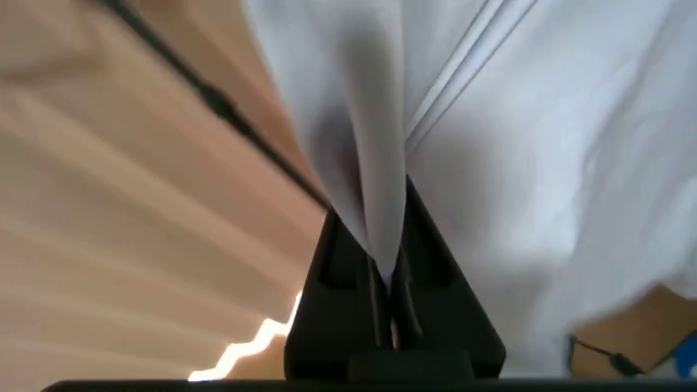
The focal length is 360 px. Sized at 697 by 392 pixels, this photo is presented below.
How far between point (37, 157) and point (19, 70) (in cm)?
18.9

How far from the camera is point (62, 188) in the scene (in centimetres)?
69.8

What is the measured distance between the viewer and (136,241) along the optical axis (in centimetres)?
84.0

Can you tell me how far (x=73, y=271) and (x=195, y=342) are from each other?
49.9 centimetres

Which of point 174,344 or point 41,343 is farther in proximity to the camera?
point 174,344

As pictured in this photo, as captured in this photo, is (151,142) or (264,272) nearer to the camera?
(151,142)

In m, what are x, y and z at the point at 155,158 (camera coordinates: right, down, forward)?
(-0.384, -0.082, 0.713)

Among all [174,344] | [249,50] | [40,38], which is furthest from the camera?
[174,344]

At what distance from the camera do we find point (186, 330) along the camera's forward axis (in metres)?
1.121

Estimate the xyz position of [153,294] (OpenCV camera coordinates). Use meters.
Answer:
(-0.525, 0.262, 0.964)

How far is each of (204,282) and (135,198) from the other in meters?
0.340

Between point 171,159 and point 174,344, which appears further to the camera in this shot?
point 174,344

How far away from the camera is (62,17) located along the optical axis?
53.4 centimetres

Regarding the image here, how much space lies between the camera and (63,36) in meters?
0.547

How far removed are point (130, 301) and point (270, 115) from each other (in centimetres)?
63.6

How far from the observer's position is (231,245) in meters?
1.001

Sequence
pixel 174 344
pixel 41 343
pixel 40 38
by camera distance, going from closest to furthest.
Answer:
pixel 40 38, pixel 41 343, pixel 174 344

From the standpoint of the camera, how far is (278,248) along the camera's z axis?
3.485 feet

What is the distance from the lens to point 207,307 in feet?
3.589

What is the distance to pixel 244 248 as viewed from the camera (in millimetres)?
1021

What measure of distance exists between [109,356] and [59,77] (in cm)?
86.8

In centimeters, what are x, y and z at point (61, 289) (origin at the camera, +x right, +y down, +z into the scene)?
(-67.3, 21.4, 83.2)

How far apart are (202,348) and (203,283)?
0.353 m
